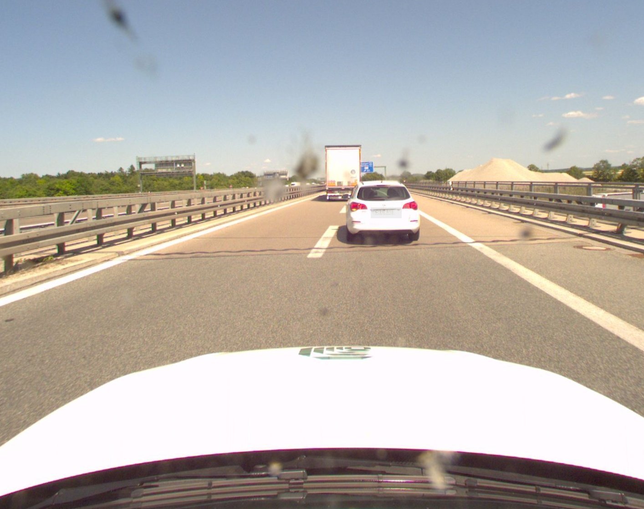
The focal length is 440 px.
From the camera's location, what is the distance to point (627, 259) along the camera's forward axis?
786cm

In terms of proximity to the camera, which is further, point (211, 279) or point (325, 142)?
point (325, 142)

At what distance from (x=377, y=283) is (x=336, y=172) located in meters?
25.4

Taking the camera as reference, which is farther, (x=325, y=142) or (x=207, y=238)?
(x=325, y=142)

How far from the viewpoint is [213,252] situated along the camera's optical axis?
378 inches

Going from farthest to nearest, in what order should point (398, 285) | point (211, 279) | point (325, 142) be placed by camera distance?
1. point (325, 142)
2. point (211, 279)
3. point (398, 285)

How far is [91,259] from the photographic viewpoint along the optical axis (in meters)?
8.71

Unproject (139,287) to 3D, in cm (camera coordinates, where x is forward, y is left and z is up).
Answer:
(666, 266, -44)

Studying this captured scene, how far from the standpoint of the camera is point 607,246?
947 centimetres

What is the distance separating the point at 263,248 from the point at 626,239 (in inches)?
313

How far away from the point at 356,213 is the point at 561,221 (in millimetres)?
7549

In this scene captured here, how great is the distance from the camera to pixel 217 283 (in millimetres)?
6791

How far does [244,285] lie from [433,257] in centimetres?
373

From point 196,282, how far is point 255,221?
9894mm

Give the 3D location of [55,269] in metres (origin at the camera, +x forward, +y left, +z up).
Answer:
(7.65, 4.49, -0.21)

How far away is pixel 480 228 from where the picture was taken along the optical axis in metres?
13.0

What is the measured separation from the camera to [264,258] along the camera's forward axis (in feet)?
28.6

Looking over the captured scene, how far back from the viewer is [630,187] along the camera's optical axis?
1171cm

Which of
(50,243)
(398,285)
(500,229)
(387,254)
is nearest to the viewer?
(398,285)

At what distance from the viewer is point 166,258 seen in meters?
9.15

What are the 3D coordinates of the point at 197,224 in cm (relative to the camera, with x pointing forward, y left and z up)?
(1532, 429, 105)

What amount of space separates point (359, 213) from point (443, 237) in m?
2.99

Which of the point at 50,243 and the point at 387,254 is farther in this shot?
the point at 387,254
